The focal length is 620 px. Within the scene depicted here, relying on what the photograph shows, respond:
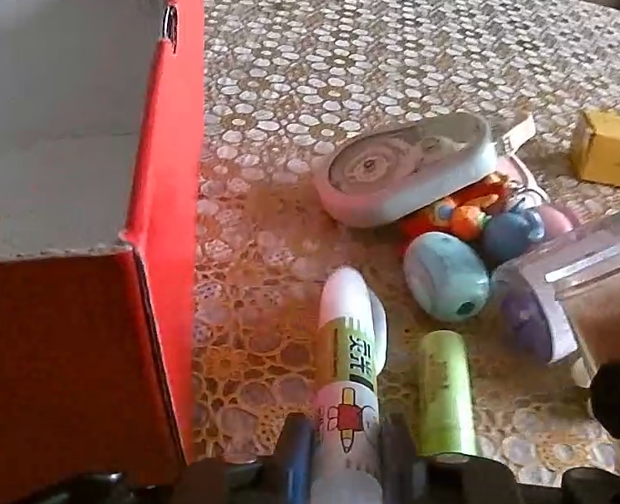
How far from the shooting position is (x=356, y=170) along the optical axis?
0.878ft

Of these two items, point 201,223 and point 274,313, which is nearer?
point 274,313

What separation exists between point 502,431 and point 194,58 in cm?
17.9

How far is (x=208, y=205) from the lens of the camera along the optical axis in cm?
27.6

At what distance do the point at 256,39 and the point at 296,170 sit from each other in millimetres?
156

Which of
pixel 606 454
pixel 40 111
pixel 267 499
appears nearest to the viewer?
pixel 267 499

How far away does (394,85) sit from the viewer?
377mm

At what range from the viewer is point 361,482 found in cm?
12.9

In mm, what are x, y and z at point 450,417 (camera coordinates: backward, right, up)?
(-186, 44, -51)

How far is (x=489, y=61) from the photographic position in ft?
1.388

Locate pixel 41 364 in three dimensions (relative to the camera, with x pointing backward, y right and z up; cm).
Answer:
(-11.4, -5.3, -2.2)

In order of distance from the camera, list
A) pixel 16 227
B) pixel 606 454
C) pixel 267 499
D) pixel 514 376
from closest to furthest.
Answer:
pixel 267 499, pixel 606 454, pixel 514 376, pixel 16 227

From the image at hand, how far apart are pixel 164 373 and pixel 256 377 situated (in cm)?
9.0

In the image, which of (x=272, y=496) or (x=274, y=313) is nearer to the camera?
(x=272, y=496)

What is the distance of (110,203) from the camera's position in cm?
26.8

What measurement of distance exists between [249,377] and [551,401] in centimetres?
11.0

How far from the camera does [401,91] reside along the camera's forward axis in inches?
14.58

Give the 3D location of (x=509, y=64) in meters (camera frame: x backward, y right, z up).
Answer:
(-0.423, 0.144, 0.138)

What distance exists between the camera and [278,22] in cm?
43.5

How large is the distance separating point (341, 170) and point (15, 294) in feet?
0.620

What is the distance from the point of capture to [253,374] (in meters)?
0.212

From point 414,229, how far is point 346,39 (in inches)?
8.47

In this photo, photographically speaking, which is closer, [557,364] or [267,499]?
[267,499]
